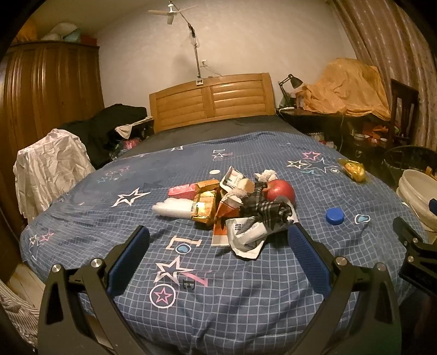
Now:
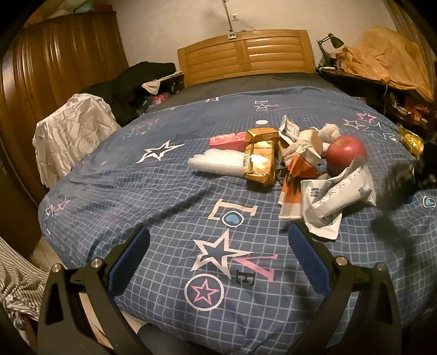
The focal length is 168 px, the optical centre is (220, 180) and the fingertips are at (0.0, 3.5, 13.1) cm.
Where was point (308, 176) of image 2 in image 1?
[232, 216]
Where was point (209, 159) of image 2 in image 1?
[168, 206]
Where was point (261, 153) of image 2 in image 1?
[205, 200]
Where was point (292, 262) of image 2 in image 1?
[220, 273]
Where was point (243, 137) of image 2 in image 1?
[194, 188]
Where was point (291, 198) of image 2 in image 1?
[219, 231]
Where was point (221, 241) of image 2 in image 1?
[174, 263]
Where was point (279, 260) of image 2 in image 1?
[211, 273]
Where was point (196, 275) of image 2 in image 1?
[157, 285]
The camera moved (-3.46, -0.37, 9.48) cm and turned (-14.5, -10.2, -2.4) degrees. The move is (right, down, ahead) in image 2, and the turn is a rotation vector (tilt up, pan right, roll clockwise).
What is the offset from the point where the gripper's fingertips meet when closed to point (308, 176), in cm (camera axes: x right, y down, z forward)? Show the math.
Match in image 1: (232, 216)
Lens distortion: too large to triangulate
Depth ≈ 17.7 cm
Right of the camera ≈ 10.2 cm
Down from the camera ≈ -0.4 cm
From the fingertips = (right, down, depth) - fingertips = (10.2, -0.4, 17.7) - (0.0, 3.5, 13.1) = (10.2, -3.9, 4.6) cm
Between the fingers? no
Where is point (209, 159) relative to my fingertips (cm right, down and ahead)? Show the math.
Match in image 1: (168, 206)
Lens distortion: small
With the camera's turn undone = (168, 206) rotated by (14.5, 10.2, 2.4) degrees = (200, 161)
Parallax in x = 200 - 209 = -9 px, too small to triangulate
Depth ≈ 29.1 cm
Right of the camera = (x - centre x) × depth / focal length = (209 - 220) × 29.1 / 168 = -1.9 cm
Down from the camera = (y - centre y) × depth / focal length = (159 - 180) × 29.1 / 168 = -3.6 cm
From the fingertips = (right, down, depth) - fingertips = (-1.9, -3.6, 29.1) - (0.0, 3.5, 13.1) = (-1.9, -7.1, 16.0) cm
Between the fingers? no
